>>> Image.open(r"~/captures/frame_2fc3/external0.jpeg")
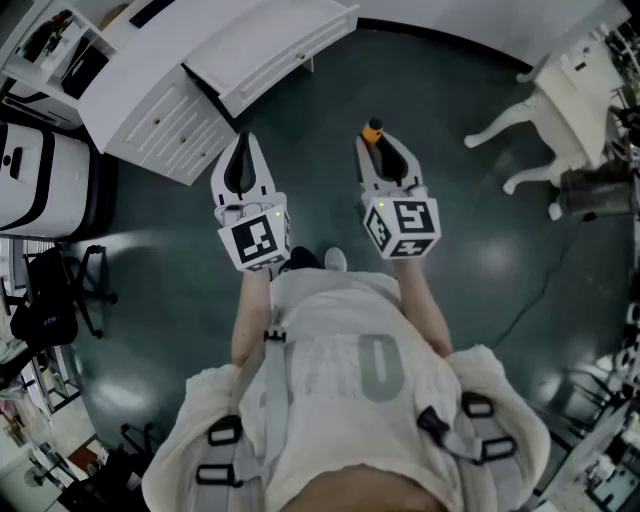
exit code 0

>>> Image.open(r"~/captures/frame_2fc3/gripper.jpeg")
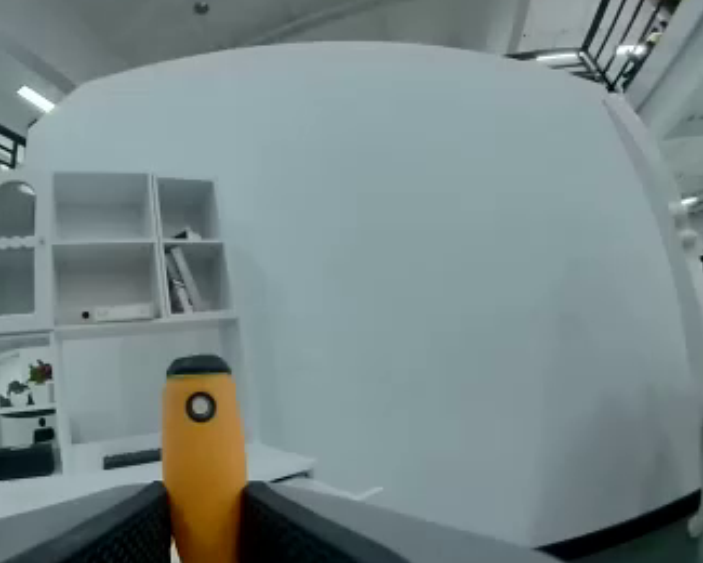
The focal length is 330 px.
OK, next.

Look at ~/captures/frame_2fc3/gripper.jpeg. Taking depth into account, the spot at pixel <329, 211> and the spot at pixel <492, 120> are 3 feet apart.
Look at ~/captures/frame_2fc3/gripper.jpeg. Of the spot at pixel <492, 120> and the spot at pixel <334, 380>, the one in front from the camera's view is the spot at pixel <334, 380>.
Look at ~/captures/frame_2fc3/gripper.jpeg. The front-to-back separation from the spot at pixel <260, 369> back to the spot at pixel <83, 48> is 5 feet.
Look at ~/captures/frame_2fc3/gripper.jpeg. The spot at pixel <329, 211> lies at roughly 5 feet from the camera.
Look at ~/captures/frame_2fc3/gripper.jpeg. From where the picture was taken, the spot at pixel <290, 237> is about 5 feet away.
